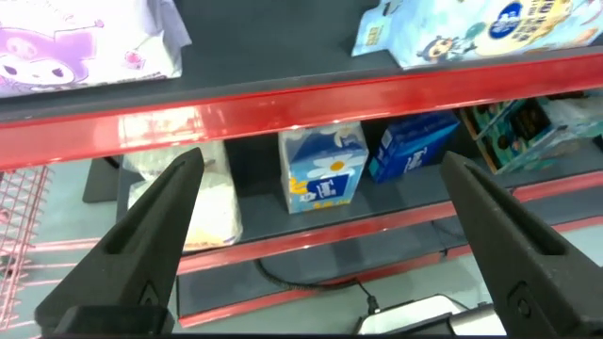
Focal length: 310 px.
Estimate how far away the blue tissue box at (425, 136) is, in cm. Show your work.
True span ≈ 18.7 cm
Edges: (372, 159), (458, 122)
Span in the image = √((458 - 372)² + (159 - 122)²) = 94 px
Depth = focal length × true span / span in the image = 310 × 18.7 / 94 = 61.7 cm
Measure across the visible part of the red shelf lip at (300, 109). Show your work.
True span ≈ 3.7 cm
Edges: (298, 89), (303, 126)
Span in the image = √((303 - 298)² + (126 - 89)²) = 37 px
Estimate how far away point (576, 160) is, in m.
0.753
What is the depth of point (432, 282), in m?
1.122
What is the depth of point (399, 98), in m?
0.309
